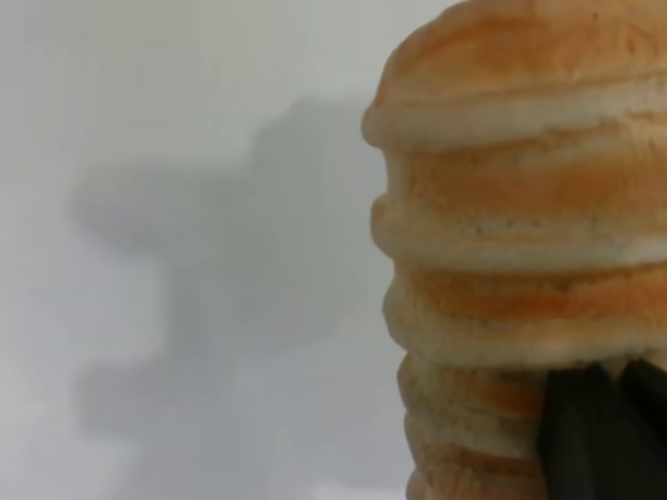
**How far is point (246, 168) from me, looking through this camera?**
260 mm

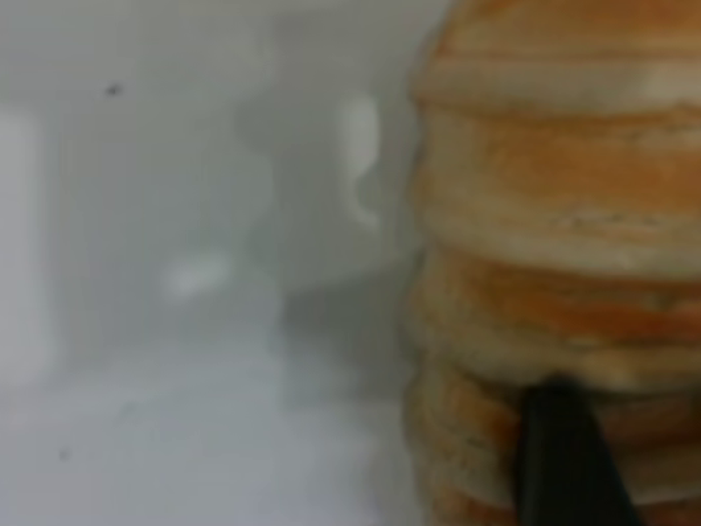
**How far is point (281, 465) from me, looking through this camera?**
157 mm

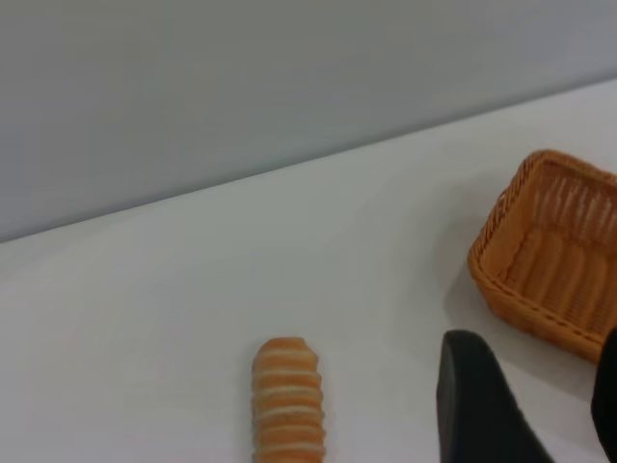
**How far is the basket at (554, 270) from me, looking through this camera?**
629 mm

